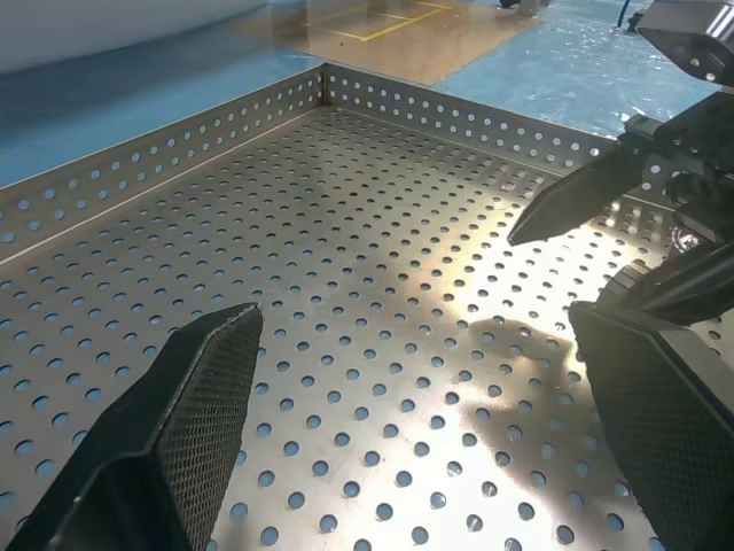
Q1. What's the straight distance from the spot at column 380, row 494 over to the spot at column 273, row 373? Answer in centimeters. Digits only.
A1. 7.6

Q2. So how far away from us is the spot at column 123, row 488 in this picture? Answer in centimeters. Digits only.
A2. 5.7

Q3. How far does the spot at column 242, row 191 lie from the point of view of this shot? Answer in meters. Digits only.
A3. 0.337

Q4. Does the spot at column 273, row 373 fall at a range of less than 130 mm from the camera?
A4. no

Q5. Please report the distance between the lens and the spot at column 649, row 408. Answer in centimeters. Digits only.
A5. 7.6

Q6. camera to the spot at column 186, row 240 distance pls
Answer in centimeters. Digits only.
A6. 29.2

